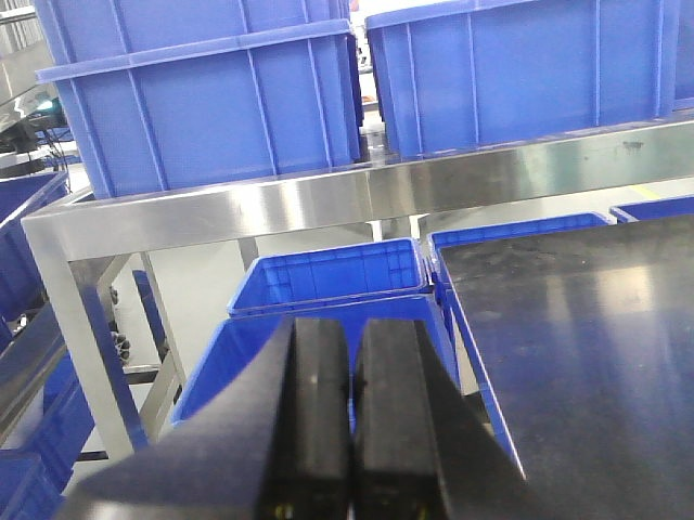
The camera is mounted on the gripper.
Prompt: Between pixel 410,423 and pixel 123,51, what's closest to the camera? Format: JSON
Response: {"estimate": "pixel 410,423"}

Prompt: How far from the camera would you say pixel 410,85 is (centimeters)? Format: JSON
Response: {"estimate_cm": 60.8}

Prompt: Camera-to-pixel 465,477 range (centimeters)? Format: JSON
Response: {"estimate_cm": 7.1}

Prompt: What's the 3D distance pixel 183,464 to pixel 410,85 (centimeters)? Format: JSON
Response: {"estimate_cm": 58.7}

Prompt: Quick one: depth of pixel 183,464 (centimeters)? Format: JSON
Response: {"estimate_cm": 6.6}

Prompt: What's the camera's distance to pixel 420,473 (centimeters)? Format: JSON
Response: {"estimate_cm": 7.3}

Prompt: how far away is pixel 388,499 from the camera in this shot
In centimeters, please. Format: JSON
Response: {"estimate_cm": 7.6}

